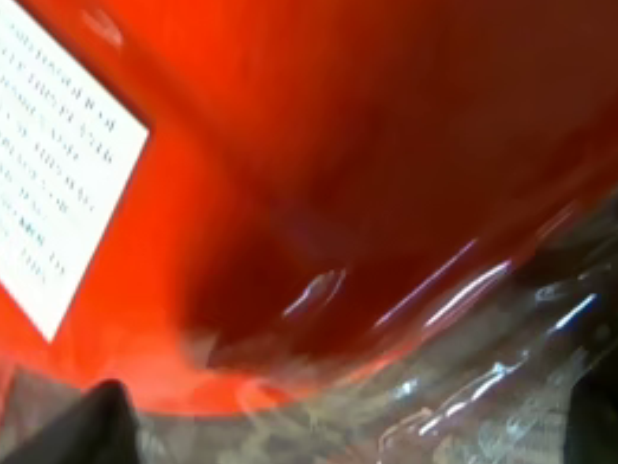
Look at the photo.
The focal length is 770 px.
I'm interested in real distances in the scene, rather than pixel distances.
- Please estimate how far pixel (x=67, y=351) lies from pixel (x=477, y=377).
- 6.2 centimetres
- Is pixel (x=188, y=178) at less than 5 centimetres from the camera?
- No
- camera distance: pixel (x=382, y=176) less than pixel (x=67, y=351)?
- Yes
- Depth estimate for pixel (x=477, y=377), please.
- 10.2 centimetres
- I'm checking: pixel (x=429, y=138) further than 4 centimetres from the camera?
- Yes
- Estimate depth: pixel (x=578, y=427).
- 9.0 centimetres
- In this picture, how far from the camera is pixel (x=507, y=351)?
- 9.8 centimetres
